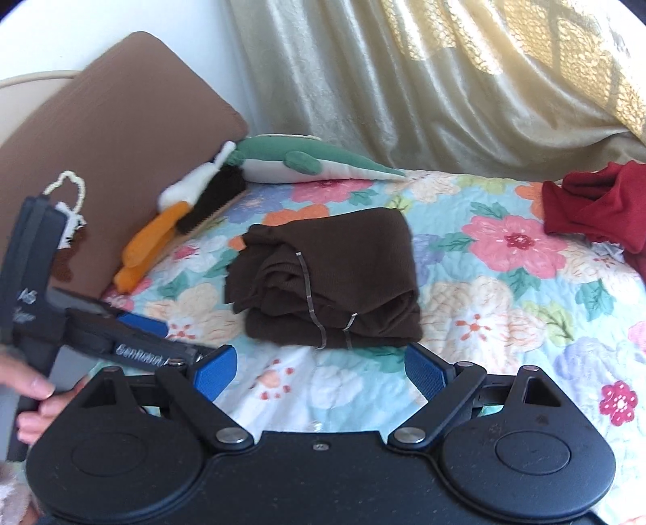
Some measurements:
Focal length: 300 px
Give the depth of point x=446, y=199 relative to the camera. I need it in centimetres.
46.8 cm
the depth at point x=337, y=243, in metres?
0.290 m
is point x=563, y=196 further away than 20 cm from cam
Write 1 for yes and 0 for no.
1
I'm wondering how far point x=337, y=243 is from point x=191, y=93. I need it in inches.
19.3 in
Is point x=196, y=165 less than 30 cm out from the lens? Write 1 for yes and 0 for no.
0
